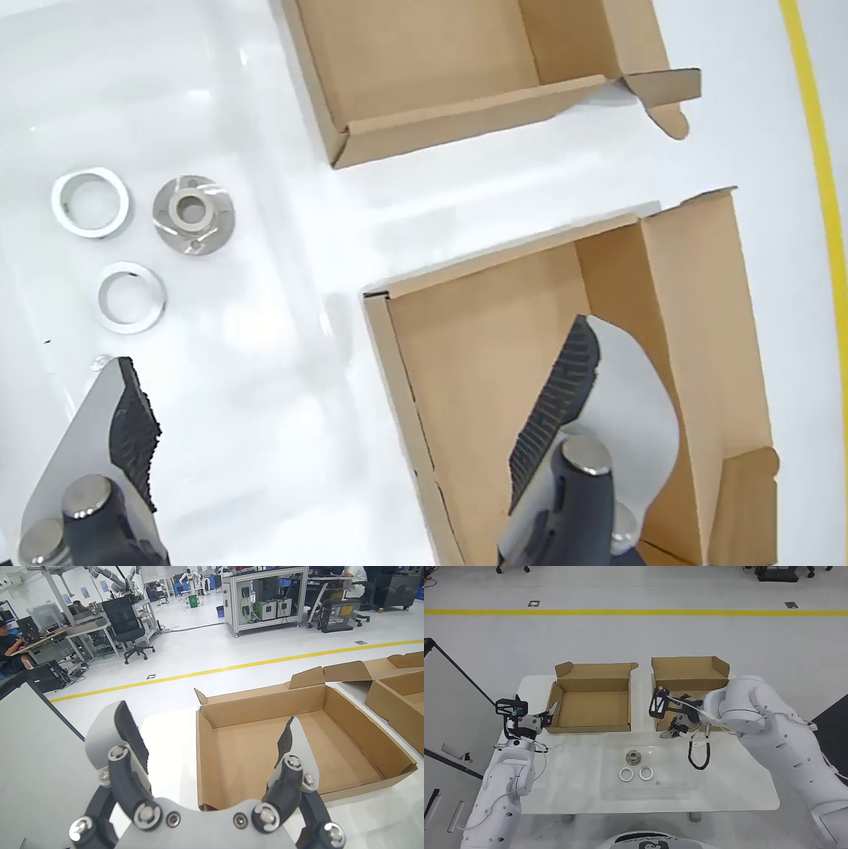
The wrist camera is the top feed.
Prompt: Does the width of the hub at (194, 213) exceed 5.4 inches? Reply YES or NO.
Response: NO

